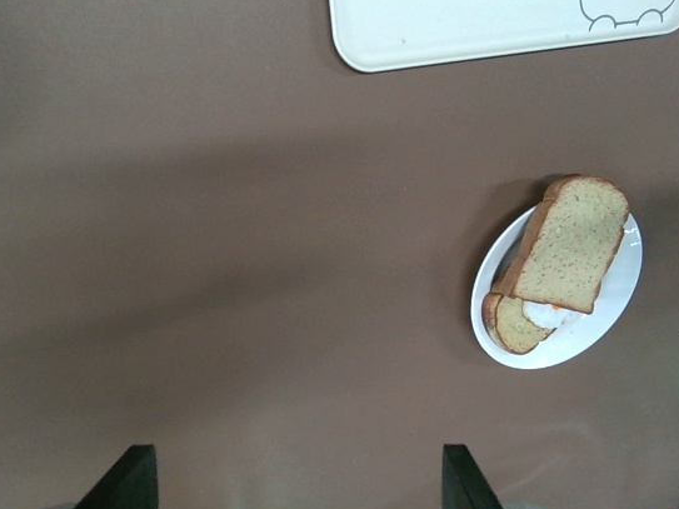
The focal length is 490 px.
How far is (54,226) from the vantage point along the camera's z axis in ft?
1.357

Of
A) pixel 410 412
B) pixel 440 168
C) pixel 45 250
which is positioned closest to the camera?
pixel 45 250

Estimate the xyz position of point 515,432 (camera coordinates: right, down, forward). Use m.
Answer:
(0.247, 0.249, 0.671)

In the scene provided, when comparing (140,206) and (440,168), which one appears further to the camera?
(440,168)

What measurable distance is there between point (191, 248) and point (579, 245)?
1.287ft

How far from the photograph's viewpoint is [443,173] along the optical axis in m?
0.496

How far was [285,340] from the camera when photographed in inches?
20.31

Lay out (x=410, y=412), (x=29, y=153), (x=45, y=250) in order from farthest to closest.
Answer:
(x=410, y=412) → (x=45, y=250) → (x=29, y=153)

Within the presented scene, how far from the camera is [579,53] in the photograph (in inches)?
19.23

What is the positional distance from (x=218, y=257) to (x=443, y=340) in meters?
0.283

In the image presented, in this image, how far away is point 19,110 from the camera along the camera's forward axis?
377mm

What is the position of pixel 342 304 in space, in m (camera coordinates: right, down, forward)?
(0.002, 0.054, 0.519)

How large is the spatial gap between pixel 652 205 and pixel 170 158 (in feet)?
1.801

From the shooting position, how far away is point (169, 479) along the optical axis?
0.539 metres

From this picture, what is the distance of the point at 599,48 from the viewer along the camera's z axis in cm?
49.2

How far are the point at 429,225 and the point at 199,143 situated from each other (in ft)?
0.802

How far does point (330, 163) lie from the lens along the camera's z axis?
18.14 inches

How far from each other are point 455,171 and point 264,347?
27.0cm

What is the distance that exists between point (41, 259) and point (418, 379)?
421 millimetres

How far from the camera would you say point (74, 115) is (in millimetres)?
389

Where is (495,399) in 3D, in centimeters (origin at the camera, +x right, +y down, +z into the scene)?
(20.7, 19.2, 63.7)

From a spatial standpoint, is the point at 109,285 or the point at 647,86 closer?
the point at 109,285

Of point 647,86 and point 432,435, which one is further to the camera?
point 432,435
